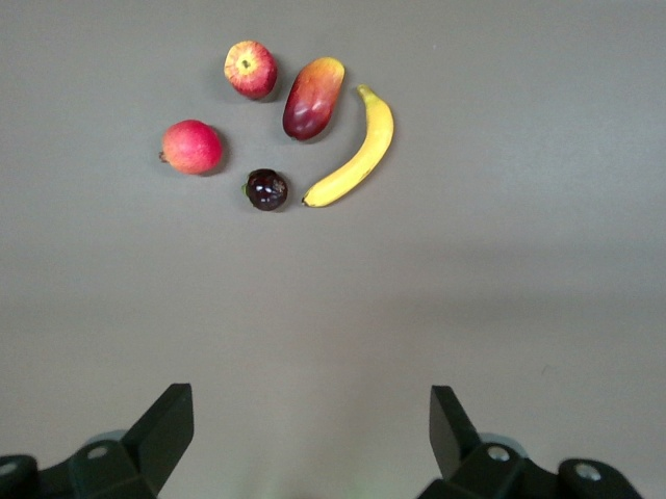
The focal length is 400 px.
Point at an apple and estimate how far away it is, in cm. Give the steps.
Position in the image: (251, 67)
Edge pixels: (233, 86), (269, 51)
Apparent size = sqrt((269 - 233)^2 + (86 - 51)^2) = 50 px
Real size: about 6.6 cm
Distance from the camera = focal length * real size / apparent size = 400 * 6.6 / 50 = 52.8 cm
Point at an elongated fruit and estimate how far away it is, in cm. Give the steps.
Position in the image: (315, 88)
Edge pixels: (297, 139), (327, 57)
Apparent size = sqrt((327 - 297)^2 + (139 - 57)^2) = 87 px
Real size: about 11.7 cm
Distance from the camera = focal length * real size / apparent size = 400 * 11.7 / 87 = 53.8 cm
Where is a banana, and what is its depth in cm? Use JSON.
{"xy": [334, 186], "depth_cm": 57.7}
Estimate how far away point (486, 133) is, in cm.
59.7
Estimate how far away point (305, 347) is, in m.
0.65
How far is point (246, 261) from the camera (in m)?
0.63
